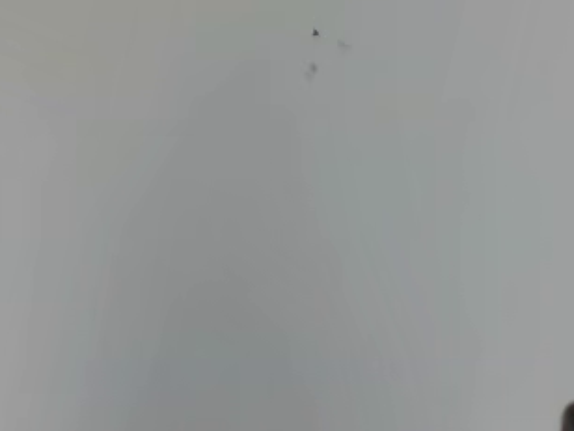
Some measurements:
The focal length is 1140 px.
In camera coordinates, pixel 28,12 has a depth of 576 millimeters.
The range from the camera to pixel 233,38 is 563 millimeters.
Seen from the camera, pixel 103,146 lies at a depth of 540 millimeters.
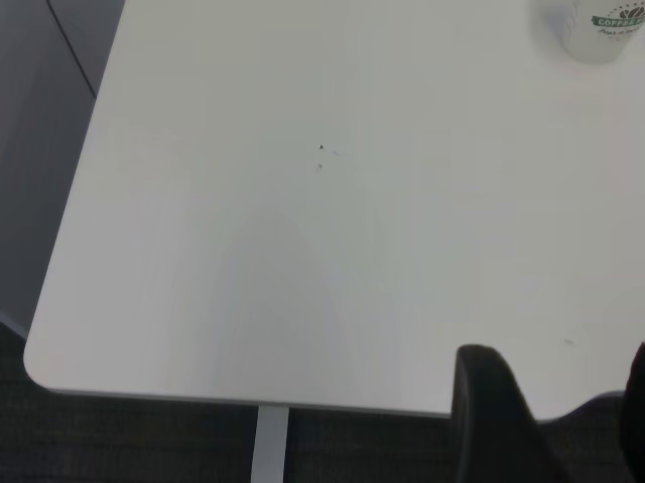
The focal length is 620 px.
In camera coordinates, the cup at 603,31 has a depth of 559 millimeters.
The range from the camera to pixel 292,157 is 558 millimeters.
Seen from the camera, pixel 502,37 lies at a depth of 617 millimeters.
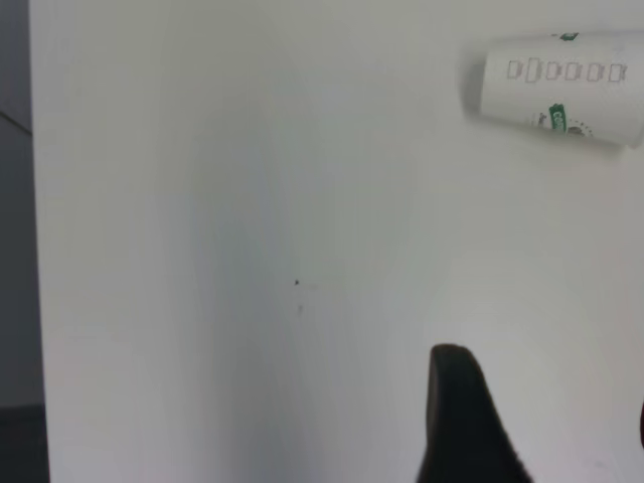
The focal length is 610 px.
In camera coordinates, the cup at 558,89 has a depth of 456 millimeters.
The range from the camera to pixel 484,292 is 496 millimeters.
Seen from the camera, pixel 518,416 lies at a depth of 473 millimeters.
